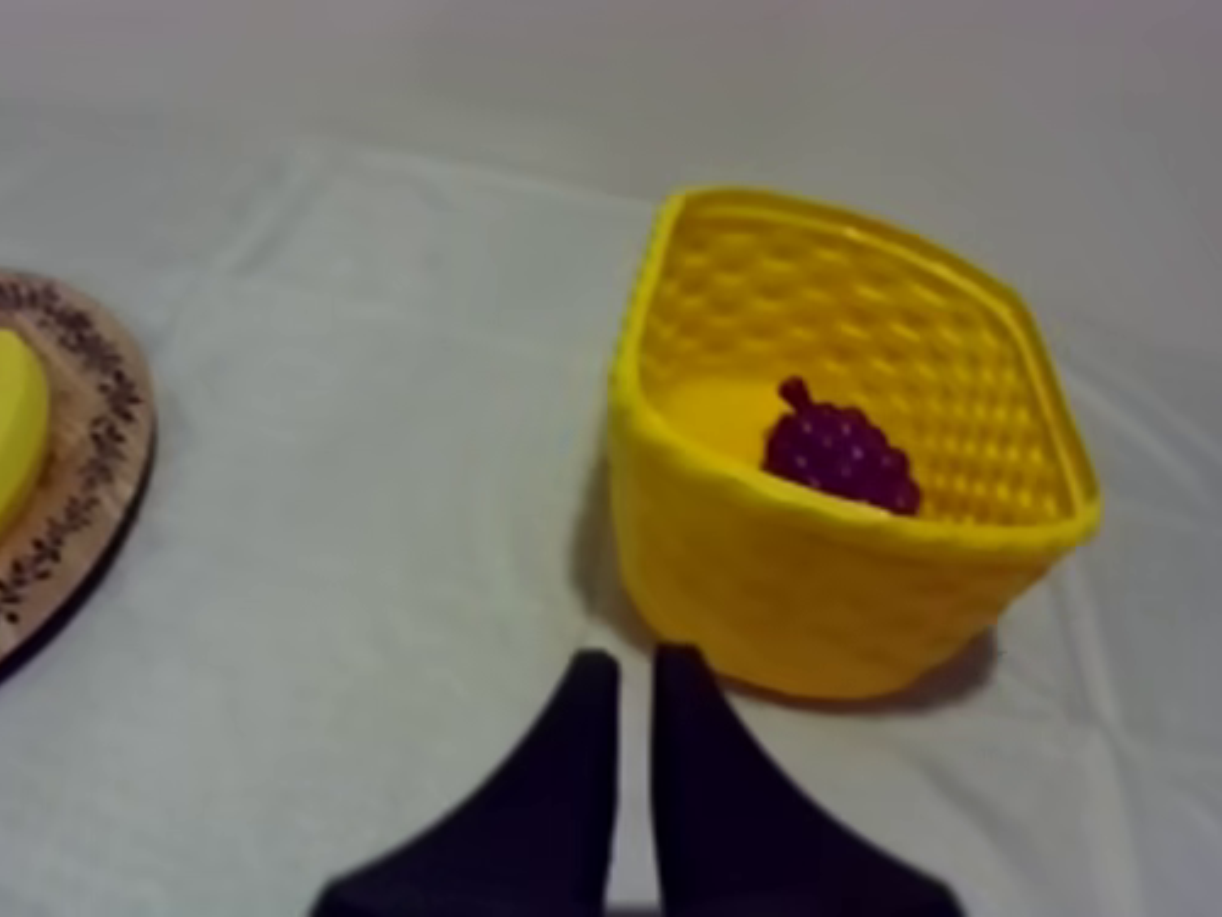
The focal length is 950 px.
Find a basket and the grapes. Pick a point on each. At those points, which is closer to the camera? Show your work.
Basket: at (803, 586), depth ≈ 29.6 cm
Grapes: at (840, 457), depth ≈ 39.0 cm
Depths: 29.6 < 39.0
Closer: basket
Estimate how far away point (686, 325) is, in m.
0.46
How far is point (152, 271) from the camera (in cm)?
45.5
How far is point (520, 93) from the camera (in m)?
0.60
